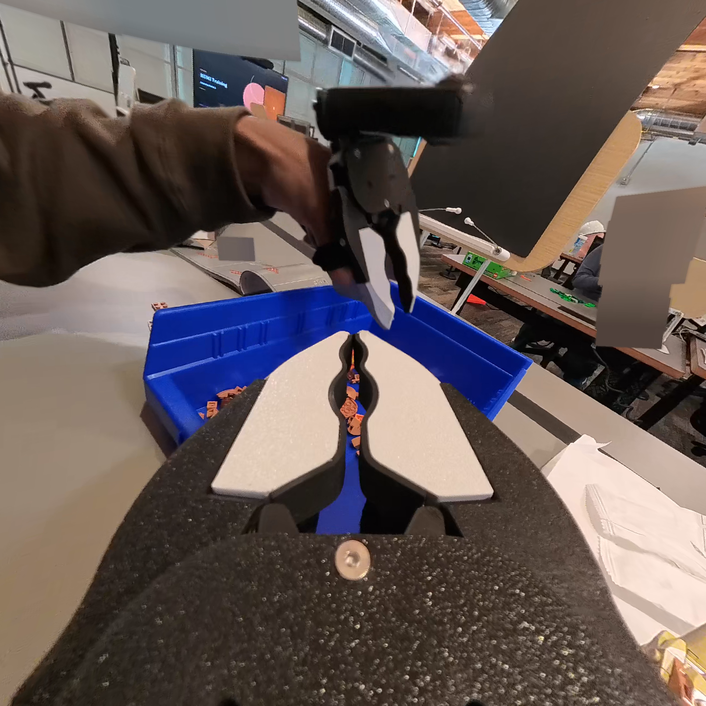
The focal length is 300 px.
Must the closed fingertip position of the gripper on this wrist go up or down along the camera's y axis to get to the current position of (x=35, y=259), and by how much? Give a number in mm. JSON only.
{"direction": "up", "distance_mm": 70}

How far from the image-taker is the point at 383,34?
4891 mm

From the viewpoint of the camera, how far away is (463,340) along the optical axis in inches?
13.89

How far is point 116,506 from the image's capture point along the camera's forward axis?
19.5 centimetres

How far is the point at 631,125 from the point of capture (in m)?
0.399

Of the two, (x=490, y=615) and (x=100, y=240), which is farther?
(x=100, y=240)

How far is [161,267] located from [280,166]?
34.8cm

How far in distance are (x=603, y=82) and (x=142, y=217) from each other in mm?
628

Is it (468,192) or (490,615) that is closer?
(490,615)

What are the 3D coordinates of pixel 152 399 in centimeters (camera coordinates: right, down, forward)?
(-15.3, 3.5, 22.6)

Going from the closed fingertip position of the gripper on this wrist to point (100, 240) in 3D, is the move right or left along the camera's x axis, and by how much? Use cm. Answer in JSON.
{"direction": "left", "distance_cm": 21.7}

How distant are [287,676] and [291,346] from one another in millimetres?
290

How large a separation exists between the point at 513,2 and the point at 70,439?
508.6 cm

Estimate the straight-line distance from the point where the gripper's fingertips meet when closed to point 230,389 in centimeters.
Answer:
18.8

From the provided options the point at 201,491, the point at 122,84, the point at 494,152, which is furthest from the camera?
the point at 122,84

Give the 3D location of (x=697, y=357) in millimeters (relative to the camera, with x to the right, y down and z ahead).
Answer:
(1441, 21, 1240)

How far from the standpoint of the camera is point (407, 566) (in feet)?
0.161

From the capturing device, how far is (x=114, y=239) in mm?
257

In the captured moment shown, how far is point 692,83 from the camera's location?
4540 millimetres

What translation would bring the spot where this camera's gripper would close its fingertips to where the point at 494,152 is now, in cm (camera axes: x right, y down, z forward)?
(24.1, -33.2, 35.9)

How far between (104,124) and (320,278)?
31.9cm

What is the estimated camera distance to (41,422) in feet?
0.743

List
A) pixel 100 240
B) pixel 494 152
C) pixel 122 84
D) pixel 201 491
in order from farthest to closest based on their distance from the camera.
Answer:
pixel 122 84 > pixel 494 152 > pixel 100 240 > pixel 201 491

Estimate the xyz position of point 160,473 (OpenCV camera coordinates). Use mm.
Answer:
(-44, 27, 67)

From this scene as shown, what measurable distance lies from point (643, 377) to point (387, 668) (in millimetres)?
2258

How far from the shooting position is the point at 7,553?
0.163m

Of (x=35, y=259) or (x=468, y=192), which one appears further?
(x=468, y=192)
